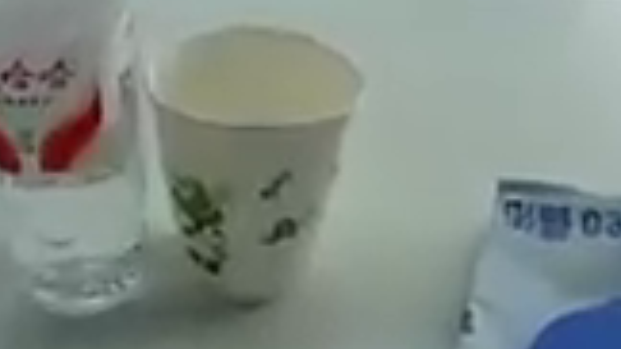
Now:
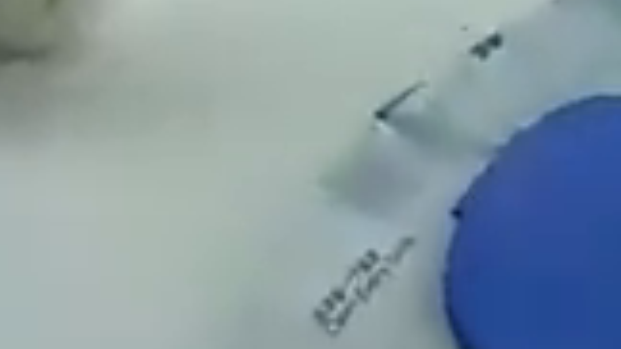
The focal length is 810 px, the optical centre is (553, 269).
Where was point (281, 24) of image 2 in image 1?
[418, 268]
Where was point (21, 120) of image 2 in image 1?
out of view
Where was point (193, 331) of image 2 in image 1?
out of view
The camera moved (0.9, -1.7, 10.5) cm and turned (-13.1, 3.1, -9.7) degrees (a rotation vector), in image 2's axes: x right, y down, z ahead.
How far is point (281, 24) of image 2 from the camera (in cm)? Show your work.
In image 1: (418, 268)
Lens distortion: too large to triangulate
Depth ~ 19.8 cm
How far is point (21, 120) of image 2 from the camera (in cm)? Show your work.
In image 1: out of view, so can't triangulate
Depth ~ 15.3 cm
